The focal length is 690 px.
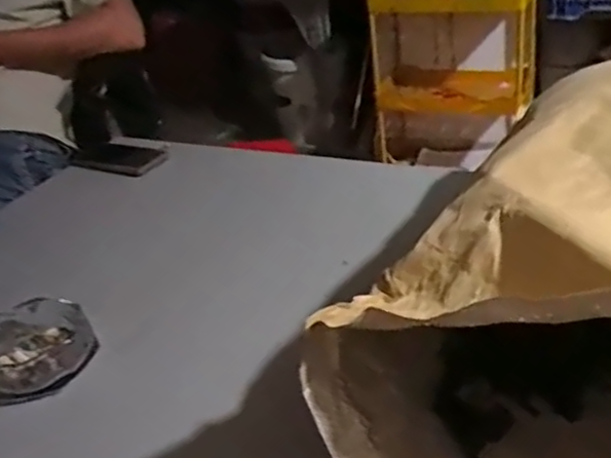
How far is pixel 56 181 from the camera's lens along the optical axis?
4.024ft

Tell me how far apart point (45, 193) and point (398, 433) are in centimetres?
92.2

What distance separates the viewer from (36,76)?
1569mm

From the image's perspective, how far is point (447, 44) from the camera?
79.80 inches

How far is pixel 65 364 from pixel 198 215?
2.044ft

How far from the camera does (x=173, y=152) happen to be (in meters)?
1.231

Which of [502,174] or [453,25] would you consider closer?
[502,174]

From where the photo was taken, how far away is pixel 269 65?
8.052 feet

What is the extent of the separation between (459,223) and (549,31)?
169.8cm

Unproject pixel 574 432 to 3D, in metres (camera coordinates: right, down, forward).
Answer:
(0.222, 0.168, 0.552)

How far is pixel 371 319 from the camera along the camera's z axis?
42.5 cm

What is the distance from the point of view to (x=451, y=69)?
212.0 centimetres

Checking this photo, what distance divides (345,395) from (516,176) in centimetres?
21.4

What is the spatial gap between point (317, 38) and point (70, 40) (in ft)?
2.614

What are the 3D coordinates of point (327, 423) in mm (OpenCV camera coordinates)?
(15, 131, 461)

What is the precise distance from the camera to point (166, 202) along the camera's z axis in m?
1.309

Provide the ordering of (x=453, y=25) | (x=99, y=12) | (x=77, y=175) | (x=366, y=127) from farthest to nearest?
(x=366, y=127) → (x=453, y=25) → (x=99, y=12) → (x=77, y=175)

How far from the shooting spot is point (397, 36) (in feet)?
6.326

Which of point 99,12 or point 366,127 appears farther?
point 366,127

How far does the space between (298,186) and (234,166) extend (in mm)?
121

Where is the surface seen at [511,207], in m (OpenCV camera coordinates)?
(0.147, -0.015, 0.481)

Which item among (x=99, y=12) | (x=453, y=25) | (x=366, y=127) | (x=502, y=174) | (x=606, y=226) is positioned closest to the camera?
(x=606, y=226)

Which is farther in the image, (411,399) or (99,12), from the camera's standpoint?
(99,12)
